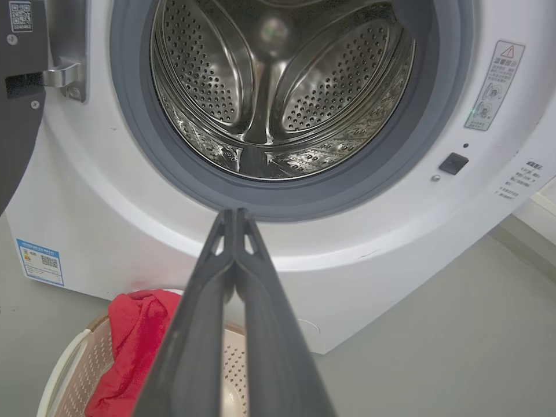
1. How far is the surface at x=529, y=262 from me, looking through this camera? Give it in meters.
It's roughly 1.364 m from the lens.
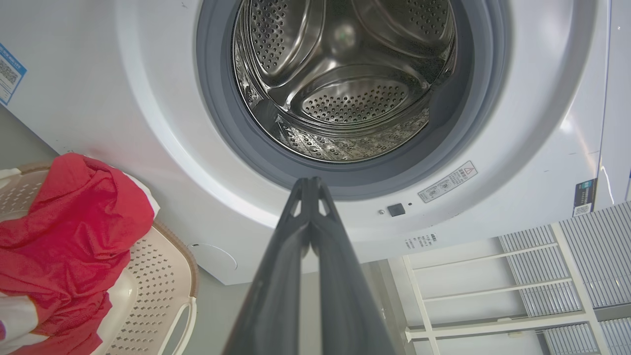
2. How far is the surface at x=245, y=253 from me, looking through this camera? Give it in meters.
It's roughly 0.481 m from the lens.
